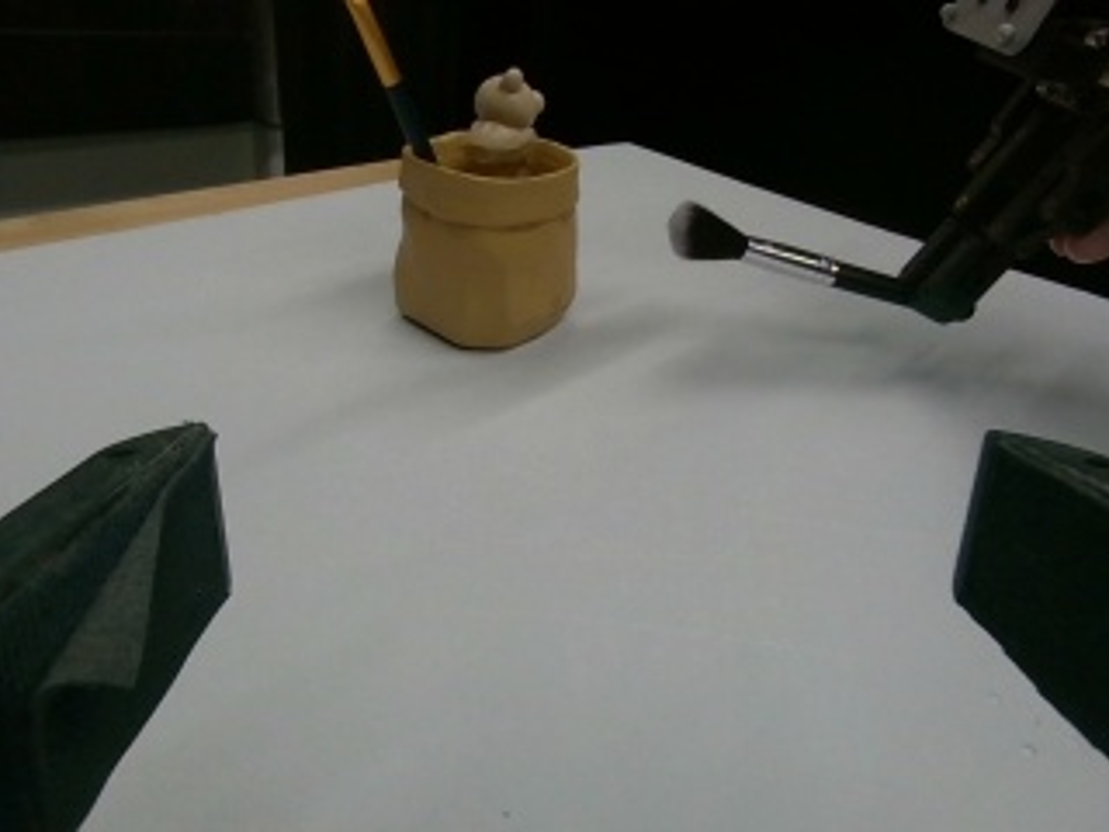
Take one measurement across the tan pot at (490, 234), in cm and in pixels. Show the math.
Physical span ~ 7.4 cm
Edges: (404, 238), (574, 245)
Span in pixels = sqrt((574 - 404)**2 + (245 - 238)**2) = 170 px
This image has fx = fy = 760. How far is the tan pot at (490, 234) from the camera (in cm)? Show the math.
Depth = focal length * physical span / span in pixels = 760 * 7.4 / 170 = 33.1 cm
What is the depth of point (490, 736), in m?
0.181
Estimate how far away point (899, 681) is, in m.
0.209
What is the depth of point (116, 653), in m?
0.069
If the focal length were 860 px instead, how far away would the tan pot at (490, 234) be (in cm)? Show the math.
Depth = focal length * physical span / span in pixels = 860 * 7.4 / 170 = 37.4 cm
